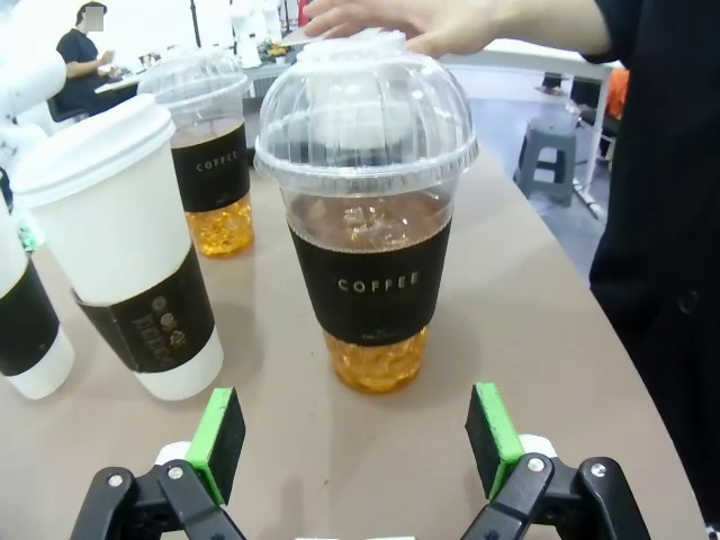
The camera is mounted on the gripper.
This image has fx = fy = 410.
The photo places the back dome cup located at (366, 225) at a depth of 0.147 metres.
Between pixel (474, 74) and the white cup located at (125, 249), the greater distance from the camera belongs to pixel (474, 74).
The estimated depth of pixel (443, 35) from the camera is 0.261 metres.
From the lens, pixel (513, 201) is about 0.401 metres away.
